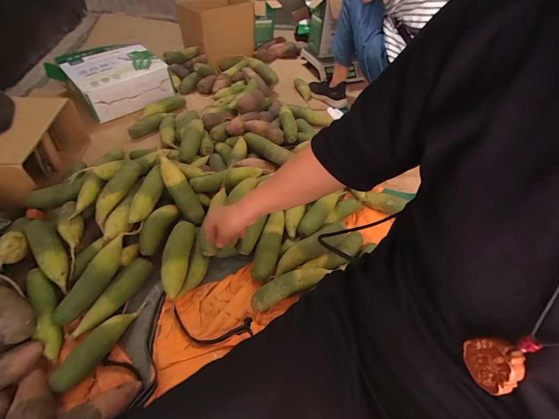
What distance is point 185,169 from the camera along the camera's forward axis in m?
0.874

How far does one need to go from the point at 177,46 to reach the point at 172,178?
81.12 inches

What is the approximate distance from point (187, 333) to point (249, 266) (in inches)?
8.62

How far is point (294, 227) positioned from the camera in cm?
79.4

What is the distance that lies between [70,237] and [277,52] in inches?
61.12

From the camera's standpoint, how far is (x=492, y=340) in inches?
7.72

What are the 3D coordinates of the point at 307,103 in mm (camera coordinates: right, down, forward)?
(137, -513, 1402)

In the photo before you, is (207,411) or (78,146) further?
(78,146)

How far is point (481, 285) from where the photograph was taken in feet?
0.644

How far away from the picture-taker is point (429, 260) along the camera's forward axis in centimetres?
23.6

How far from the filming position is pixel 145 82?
4.015 ft

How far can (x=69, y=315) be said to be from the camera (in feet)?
2.087

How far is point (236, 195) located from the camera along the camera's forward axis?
0.783 metres

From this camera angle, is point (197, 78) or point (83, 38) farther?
point (83, 38)

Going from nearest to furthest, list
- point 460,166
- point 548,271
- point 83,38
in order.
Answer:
point 548,271
point 460,166
point 83,38

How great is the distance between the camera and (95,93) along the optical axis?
3.705 feet

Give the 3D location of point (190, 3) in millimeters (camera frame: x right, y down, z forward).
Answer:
(-459, -1060, 1488)

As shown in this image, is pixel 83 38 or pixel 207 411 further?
pixel 83 38

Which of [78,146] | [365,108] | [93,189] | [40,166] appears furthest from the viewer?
[78,146]

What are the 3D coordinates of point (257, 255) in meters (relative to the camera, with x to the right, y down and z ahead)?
(-0.057, 0.120, 0.748)

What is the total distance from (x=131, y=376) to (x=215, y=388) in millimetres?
445

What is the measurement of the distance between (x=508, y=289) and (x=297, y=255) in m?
0.588

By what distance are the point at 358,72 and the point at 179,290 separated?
140.9 cm
